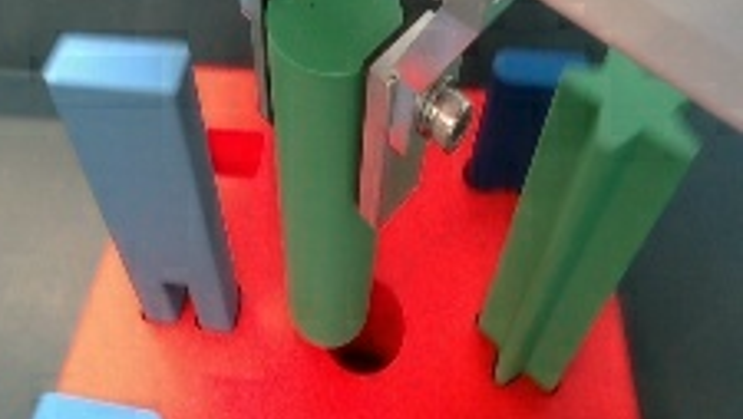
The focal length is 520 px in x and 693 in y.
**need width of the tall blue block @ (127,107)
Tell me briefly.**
roughly 4.1 cm

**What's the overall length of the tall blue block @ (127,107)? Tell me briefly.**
Around 9.5 cm, longest side.

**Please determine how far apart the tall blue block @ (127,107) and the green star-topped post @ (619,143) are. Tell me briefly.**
Roughly 13.0 cm.

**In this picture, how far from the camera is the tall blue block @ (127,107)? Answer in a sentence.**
The depth is 14.6 cm.

